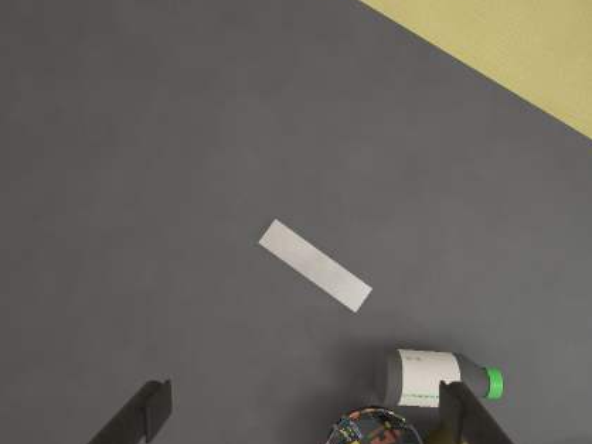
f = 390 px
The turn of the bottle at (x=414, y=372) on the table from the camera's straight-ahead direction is 85°.
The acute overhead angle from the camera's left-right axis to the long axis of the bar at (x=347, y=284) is 36°.
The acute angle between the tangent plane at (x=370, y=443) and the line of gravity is 90°.
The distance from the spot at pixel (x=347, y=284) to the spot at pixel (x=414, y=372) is 112 millimetres.
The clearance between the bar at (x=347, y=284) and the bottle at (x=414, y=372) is 46 millimetres.
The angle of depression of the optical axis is 83°.
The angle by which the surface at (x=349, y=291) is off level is 0°.
